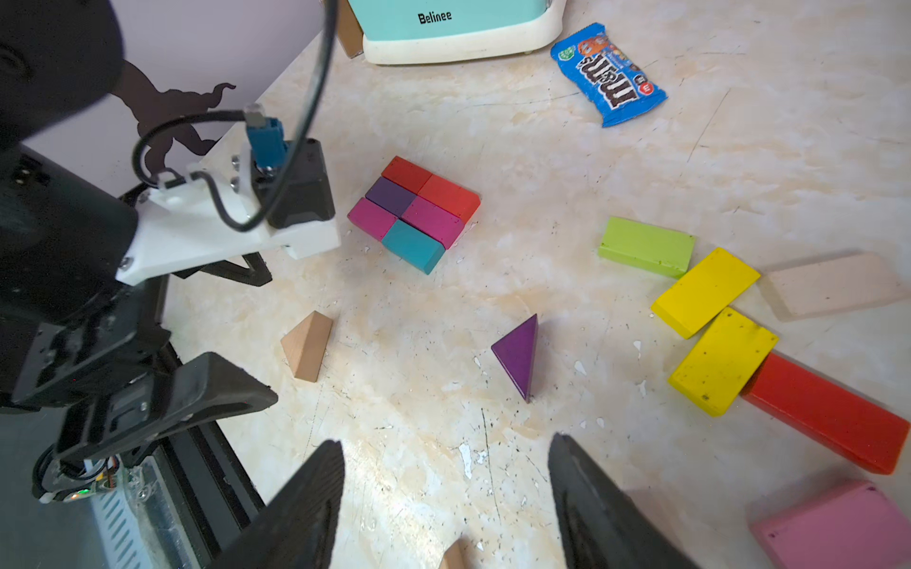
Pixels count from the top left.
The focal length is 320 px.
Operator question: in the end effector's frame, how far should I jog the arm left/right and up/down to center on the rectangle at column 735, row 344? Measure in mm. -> 185 mm right / 41 mm down
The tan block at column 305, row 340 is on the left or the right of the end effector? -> left
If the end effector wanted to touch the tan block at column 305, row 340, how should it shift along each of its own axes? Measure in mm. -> 128 mm left / 92 mm down / 170 mm forward
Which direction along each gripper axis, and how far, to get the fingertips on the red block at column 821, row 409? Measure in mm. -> 213 mm right / 58 mm down / 69 mm forward
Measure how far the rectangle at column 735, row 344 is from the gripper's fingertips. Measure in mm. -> 215 mm
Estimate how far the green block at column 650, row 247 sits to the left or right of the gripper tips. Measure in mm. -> 156 mm right
